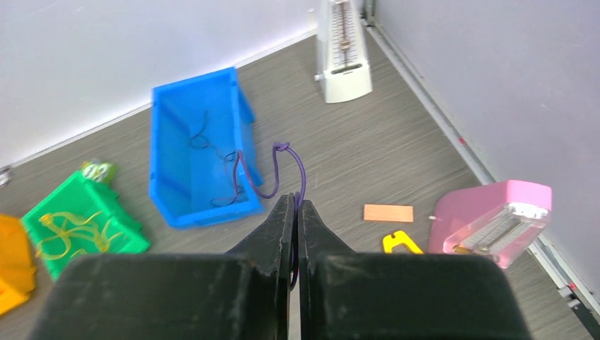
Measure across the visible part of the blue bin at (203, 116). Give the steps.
Actual size ≈ 25.1 cm
Edge pixels: (192, 78), (210, 225)
Size in pixels = √((210 - 192)² + (225 - 78)²) = 148 px
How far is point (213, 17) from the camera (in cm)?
57.8
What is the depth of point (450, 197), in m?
0.44
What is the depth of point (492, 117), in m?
0.48
